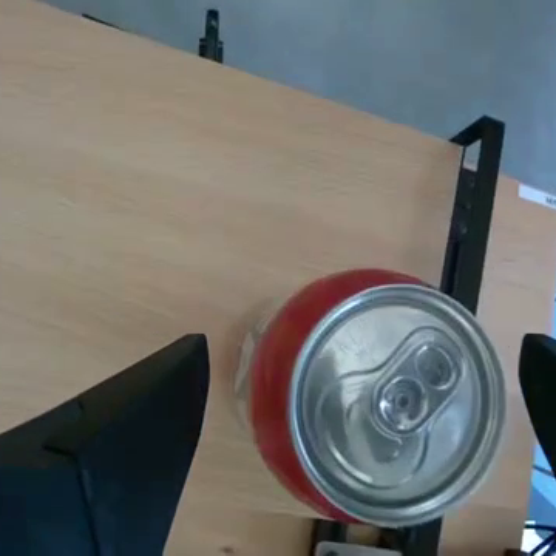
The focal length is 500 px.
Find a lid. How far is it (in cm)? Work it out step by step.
Position in the image: (396, 408)
Edge pixels: (396, 286), (396, 525)
Size in the image = 525 - 286 = 239 px
True size ≈ 5.3 cm
Distance = focal length · true size / size in the image = 500 · 5.3 / 239 = 11.1 cm
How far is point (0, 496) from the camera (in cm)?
4.5
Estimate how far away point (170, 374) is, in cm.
8.2
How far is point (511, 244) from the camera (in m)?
0.39
